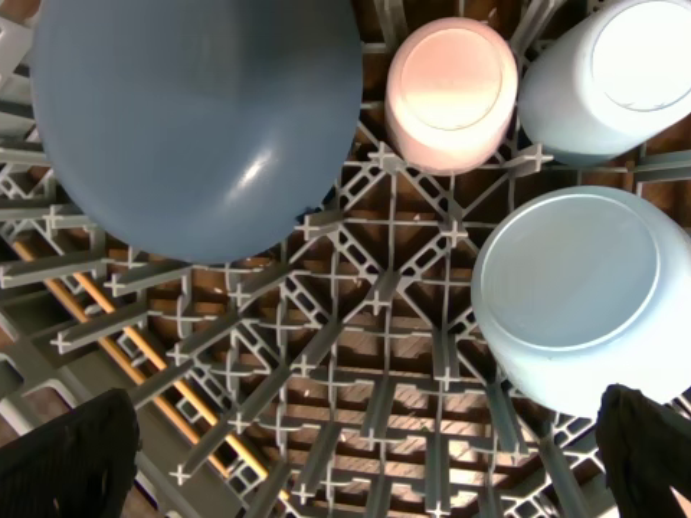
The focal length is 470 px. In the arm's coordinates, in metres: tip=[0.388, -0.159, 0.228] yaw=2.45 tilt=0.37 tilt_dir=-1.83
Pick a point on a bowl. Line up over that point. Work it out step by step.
Bowl: pixel (599, 288)
Going straight down, the gripper lands at: (412, 279)
Offset right in the image ≈ 0.086 m
Offset up in the image ≈ 0.012 m
Image right, in the arm's axes = (cos(yaw), sin(yaw)) = (cos(2.45), sin(2.45)) = (-0.770, 0.638)
Image up, in the arm's axes = (-sin(yaw), cos(yaw)) = (-0.638, -0.770)
Move = offset right × image right + offset up × image up = 0.086 × (-0.770, 0.638) + 0.012 × (-0.638, -0.770) = (-0.074, 0.046) m
New position = tip + move = (0.388, -0.159) + (-0.074, 0.046) = (0.314, -0.113) m
Length of the move = √((-0.074)² + 0.046²) = 0.087 m
Lined up to begin with (within 0.02 m)? 0.087 ≥ 0.02, so no
